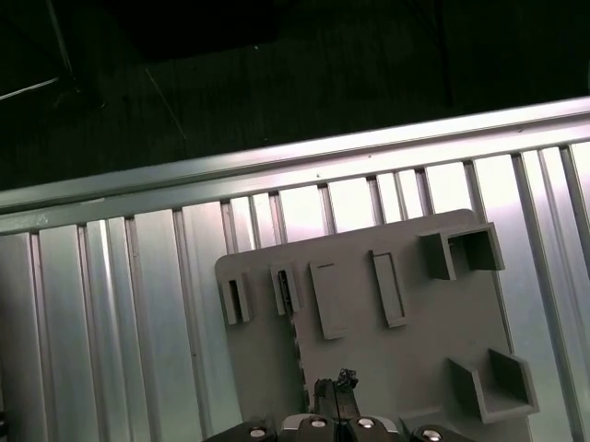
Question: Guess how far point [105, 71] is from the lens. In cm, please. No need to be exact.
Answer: ~114 centimetres.

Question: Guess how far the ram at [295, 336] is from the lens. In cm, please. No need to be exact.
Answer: ~28 centimetres.

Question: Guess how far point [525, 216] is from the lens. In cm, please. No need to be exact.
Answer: ~29 centimetres.

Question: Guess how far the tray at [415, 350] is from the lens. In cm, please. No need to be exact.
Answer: ~28 centimetres.

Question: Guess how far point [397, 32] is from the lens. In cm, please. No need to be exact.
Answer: ~114 centimetres.

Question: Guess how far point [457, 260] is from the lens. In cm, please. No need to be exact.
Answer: ~28 centimetres.

